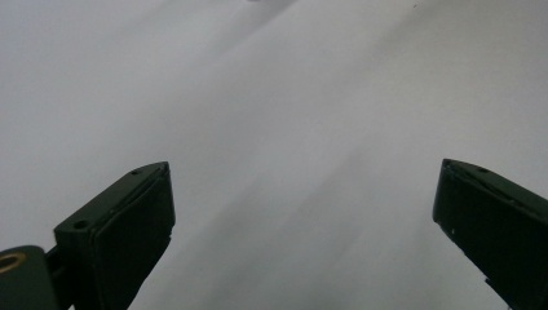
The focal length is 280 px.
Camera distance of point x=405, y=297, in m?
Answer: 0.114 m.
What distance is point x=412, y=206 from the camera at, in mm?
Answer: 129 mm.
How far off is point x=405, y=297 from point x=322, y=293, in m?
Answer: 0.034 m.
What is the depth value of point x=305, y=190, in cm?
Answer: 13.5 cm.
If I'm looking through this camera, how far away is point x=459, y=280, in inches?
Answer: 4.6 in.
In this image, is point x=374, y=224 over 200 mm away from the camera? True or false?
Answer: False.
